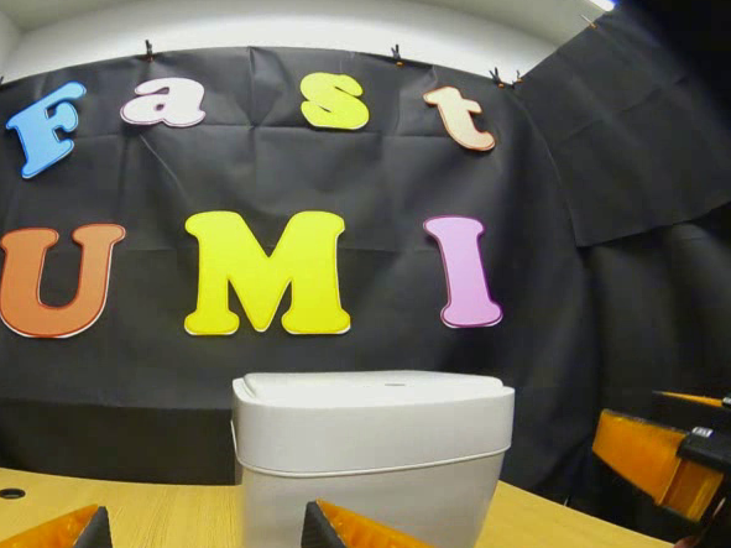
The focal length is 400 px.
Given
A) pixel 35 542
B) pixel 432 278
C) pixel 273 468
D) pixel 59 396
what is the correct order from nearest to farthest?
pixel 35 542 < pixel 273 468 < pixel 59 396 < pixel 432 278

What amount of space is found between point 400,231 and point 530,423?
0.560 meters

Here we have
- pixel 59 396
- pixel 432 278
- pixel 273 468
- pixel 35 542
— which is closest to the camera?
pixel 35 542

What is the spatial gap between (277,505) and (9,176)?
1.013 m

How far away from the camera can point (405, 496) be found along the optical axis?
0.199 metres

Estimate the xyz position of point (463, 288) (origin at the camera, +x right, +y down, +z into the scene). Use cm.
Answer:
(22.2, 2.9, 87.7)

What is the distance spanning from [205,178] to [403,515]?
0.814m

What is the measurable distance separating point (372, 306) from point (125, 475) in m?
0.632

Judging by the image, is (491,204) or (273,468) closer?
(273,468)

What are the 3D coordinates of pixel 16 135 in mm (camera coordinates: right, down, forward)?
(-823, -486, 681)

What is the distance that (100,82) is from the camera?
800mm

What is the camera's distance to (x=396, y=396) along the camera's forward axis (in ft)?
0.707

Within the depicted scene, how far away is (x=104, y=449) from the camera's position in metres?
0.555

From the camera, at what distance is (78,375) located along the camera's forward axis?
1.916 feet

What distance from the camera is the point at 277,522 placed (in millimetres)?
175

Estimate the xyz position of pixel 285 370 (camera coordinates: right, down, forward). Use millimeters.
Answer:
(-149, 208, 719)

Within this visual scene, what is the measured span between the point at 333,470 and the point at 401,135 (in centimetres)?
95.5

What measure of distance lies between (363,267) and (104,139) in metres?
0.694

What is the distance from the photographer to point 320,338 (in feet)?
2.492

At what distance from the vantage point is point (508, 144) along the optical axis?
1062 millimetres

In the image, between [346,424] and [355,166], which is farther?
[355,166]

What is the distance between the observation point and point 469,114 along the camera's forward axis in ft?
3.493

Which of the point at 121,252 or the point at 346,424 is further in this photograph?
the point at 121,252
